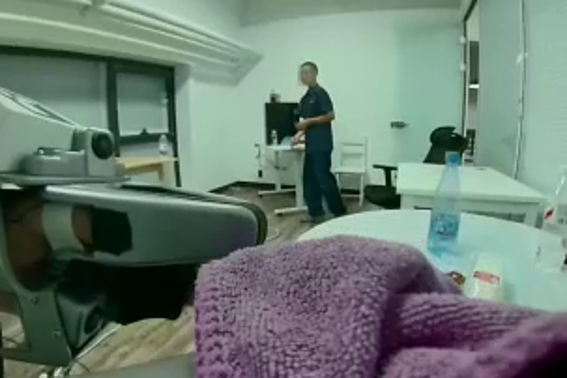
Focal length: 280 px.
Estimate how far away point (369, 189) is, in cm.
277.7
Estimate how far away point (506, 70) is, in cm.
168.6
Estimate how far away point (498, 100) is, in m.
1.884
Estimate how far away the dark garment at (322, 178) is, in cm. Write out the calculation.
Real size ≈ 58.2 cm
Edges: (319, 152), (325, 204)
Apparent size = √((325 - 319)² + (204 - 152)²) = 52 px
Depth = focal length · real size / apparent size = 280 · 58.2 / 52 = 313.4 cm
